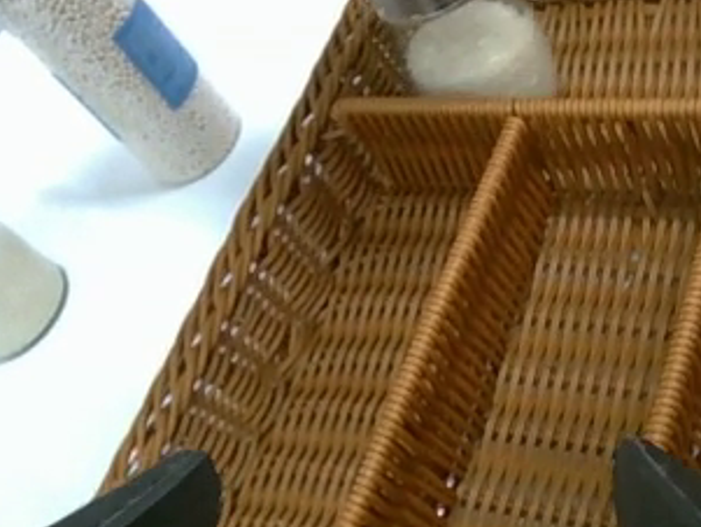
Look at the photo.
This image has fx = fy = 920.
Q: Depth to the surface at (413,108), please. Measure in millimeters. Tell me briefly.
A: The surface at (413,108) has a depth from the camera of 368 mm.
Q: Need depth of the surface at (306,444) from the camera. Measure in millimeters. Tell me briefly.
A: Relative to the camera, the surface at (306,444) sits at a depth of 367 mm.
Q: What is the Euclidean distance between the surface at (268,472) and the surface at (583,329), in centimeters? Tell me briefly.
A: The estimated distance from the surface at (583,329) to the surface at (268,472) is 13.7 cm.
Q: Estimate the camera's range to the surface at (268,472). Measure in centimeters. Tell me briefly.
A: From the viewpoint of this photo, the surface at (268,472) is 36.7 cm away.
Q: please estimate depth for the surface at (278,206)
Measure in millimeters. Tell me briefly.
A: The surface at (278,206) lies at roughly 378 mm from the camera.
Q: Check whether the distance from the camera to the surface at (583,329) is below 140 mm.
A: No.
